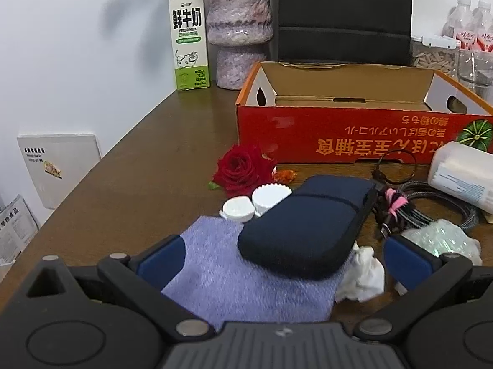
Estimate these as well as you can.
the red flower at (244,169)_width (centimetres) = 5.0
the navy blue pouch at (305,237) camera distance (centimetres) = 18.6
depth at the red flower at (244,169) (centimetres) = 29.0
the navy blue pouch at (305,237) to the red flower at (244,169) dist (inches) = 4.8
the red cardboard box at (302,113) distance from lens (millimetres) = 322
